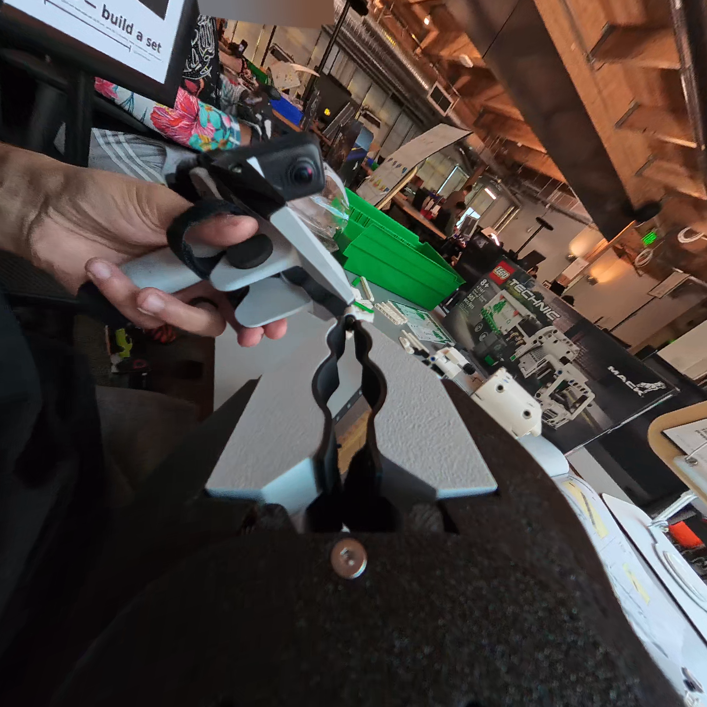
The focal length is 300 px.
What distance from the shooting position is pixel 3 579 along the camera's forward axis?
0.132m

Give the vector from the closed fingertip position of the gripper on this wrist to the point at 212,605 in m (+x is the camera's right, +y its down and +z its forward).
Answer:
(-0.020, 0.053, -0.108)

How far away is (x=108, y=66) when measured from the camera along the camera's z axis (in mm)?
355

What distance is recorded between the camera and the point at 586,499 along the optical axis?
0.404 meters

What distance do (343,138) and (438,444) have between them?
67.46 inches

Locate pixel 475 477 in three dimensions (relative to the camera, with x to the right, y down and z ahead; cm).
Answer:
(2.7, 2.8, 6.7)

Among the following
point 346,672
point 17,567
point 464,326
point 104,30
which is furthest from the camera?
point 464,326

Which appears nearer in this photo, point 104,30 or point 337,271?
point 337,271

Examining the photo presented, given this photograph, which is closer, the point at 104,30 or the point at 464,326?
the point at 104,30

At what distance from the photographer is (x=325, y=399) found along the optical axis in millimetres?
98

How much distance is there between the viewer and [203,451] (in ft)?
0.238

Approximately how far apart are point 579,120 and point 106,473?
6.168m

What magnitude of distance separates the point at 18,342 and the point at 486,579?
0.252 metres

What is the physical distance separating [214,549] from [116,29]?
22.02 inches

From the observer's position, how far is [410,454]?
72 mm

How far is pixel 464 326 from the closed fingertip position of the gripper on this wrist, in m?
0.561

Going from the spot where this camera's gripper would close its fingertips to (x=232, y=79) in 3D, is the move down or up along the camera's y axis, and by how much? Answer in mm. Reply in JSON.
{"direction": "up", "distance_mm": 826}

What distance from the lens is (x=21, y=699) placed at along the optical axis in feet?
0.453

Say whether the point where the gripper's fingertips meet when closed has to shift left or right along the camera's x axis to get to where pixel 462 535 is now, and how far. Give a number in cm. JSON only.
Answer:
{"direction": "right", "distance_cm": 2.1}

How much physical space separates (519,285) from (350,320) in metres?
0.558

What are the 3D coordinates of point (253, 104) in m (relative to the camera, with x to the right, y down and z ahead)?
(-0.302, -0.748, 0.892)

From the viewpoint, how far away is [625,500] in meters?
0.548

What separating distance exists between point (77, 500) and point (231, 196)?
215 mm

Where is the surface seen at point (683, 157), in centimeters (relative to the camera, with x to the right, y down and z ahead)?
(473.0, -280.1, 424.5)

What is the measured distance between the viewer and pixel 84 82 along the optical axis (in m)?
0.366

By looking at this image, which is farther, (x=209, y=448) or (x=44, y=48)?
(x=44, y=48)

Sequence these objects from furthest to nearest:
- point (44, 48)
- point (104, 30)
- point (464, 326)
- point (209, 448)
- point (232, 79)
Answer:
point (232, 79) > point (464, 326) > point (104, 30) > point (44, 48) > point (209, 448)
